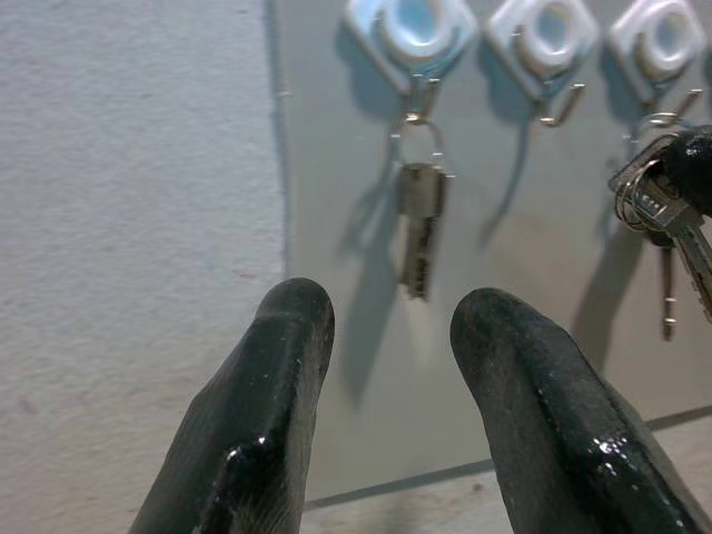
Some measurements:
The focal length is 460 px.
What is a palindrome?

A palindrome is a word or phrase that reads the same forwards and backwards.

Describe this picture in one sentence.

Two black gripper fingers reach toward a key hanging from a metal hook on a grey panel, with more hooks and keys to the right.

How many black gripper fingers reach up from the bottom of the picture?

Two fingers

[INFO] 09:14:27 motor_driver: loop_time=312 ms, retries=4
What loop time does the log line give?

312 ms

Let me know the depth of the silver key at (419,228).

0.172 m

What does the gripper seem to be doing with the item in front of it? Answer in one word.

Grasping

